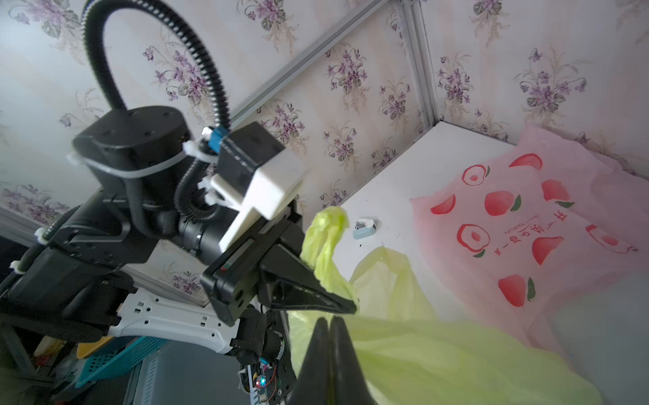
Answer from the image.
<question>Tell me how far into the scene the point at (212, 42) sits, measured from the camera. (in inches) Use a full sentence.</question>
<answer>The camera is separated from the point at (212, 42) by 19.4 inches.</answer>
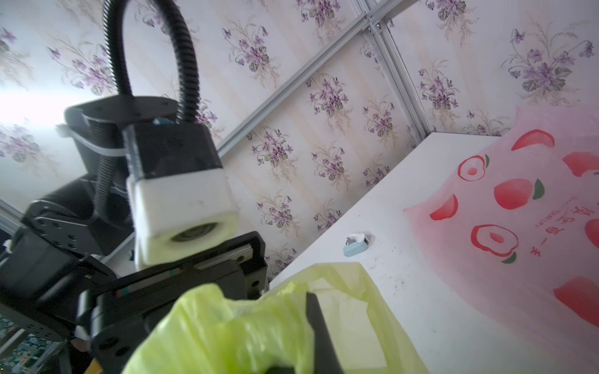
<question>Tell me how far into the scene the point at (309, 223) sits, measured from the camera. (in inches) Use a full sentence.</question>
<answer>The camera is separated from the point at (309, 223) by 29.1 inches.</answer>
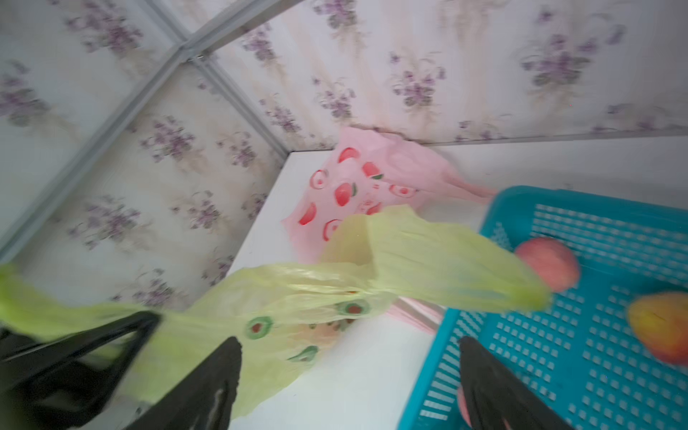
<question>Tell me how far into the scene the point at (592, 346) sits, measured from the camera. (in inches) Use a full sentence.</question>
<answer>The camera is separated from the point at (592, 346) by 11.8 inches.</answer>
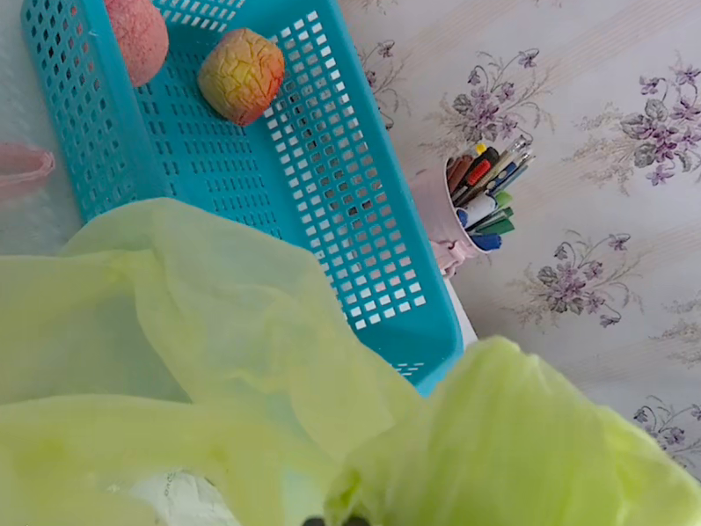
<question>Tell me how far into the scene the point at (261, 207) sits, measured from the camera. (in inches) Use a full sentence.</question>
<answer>The camera is separated from the point at (261, 207) by 19.4 inches.</answer>
